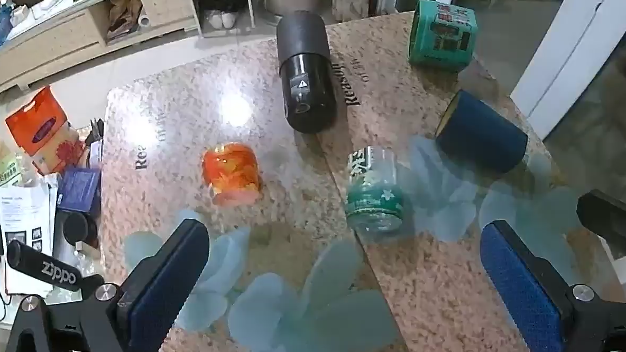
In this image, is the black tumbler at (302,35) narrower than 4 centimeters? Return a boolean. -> False
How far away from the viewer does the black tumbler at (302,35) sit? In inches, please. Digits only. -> 17.0
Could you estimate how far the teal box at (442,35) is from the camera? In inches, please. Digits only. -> 17.7
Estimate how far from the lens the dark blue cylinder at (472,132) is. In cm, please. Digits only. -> 38.2
